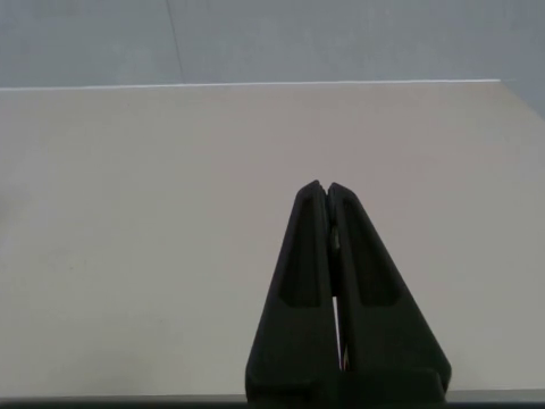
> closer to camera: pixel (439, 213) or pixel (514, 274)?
pixel (514, 274)
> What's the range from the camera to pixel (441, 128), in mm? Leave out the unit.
513
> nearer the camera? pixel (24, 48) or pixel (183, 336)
pixel (183, 336)
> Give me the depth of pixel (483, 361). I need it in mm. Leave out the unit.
284
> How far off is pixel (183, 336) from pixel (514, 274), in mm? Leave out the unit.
314
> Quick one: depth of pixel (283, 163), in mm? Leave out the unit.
469
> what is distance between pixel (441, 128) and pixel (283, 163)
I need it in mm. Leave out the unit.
239
